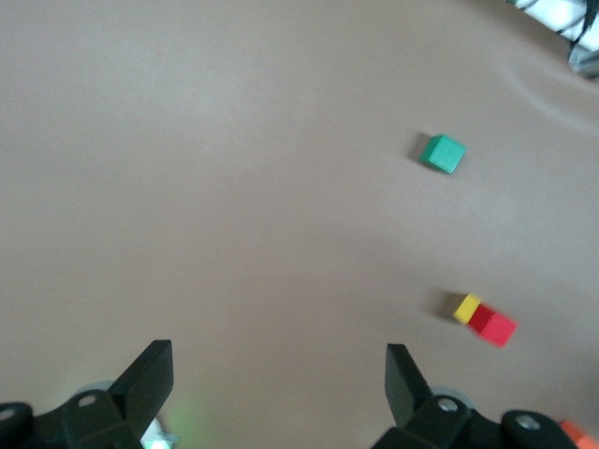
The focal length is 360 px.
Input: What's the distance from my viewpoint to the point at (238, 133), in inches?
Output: 25.0in
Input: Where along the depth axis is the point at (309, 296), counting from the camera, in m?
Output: 0.694m
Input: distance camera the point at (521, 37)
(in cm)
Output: 62.0cm
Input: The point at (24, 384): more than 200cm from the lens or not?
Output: nope
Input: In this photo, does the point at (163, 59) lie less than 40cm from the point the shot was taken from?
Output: nope
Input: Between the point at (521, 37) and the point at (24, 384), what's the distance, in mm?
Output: 1126mm
